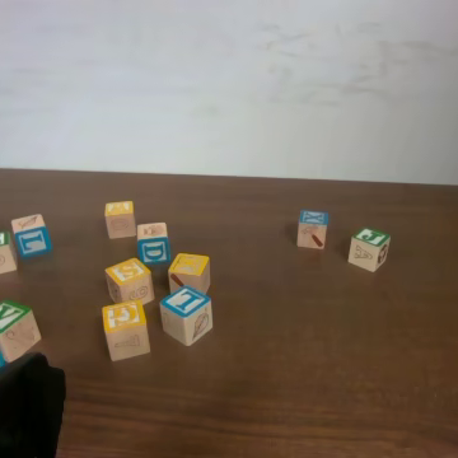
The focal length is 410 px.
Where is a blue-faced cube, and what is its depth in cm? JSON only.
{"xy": [32, 237], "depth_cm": 42.8}
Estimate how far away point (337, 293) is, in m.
0.391
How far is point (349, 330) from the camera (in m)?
0.349
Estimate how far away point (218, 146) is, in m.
0.609
